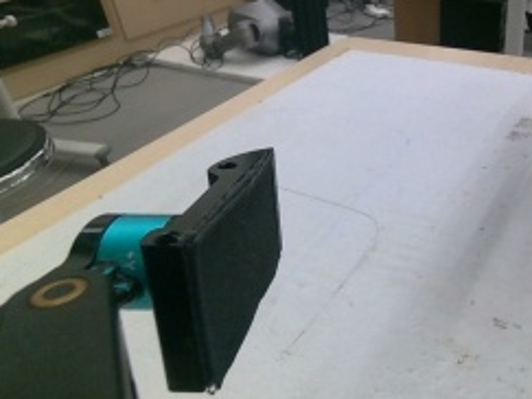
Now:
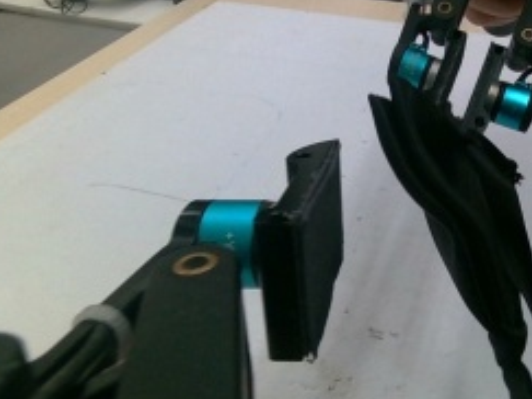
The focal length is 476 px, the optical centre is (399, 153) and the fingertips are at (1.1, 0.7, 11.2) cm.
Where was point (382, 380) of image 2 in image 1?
[506, 362]
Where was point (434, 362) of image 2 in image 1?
out of view
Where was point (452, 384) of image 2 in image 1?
out of view
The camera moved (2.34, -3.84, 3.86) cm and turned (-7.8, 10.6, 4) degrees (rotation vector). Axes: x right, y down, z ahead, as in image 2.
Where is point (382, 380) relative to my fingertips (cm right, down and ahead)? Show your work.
In image 1: (506, 362)
Lens distortion: small
With the camera's turn undone = (506, 362) rotated by (7.8, -10.6, -4) degrees = (424, 280)
Parallax in y = 280 - 380 = -100 px
Pixels from centre = 280 - 153 = 127 px
Depth = (focal length * move down - pixels from centre * move ahead) / parallax = (476 * (-3.84) - 127 * 3.86) / (-100) = (-1827.84 - 490.22) / (-100) = -2318.06 / (-100) = 23.2 cm
Right of the camera = (x - centre x) * depth / focal length = (382 - 399) * 23.2 / 476 = -0.8 cm
Down from the camera = (y - centre y) * depth / focal length = (380 - 153) * 23.2 / 476 = 11.1 cm
Offset = (right, down, depth) - fingertips = (-0.8, 11.1, 23.2) - (1.1, 0.7, 11.2) = (-1.9, 10.4, 12.0) cm
Between the fingers? no
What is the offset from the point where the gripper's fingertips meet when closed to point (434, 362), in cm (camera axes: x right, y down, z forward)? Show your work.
In image 1: out of view, so can't triangulate
Depth by eye ≈ 23.9 cm
Right of the camera = (x - centre x) * depth / focal length = (434 - 399) * 23.9 / 476 = 1.8 cm
Down from the camera = (y - centre y) * depth / focal length = (362 - 153) * 23.9 / 476 = 10.5 cm
Offset = (right, down, depth) - fingertips = (1.8, 10.5, 23.9) - (1.1, 0.7, 11.2) = (0.7, 9.8, 12.7) cm
Between the fingers? no
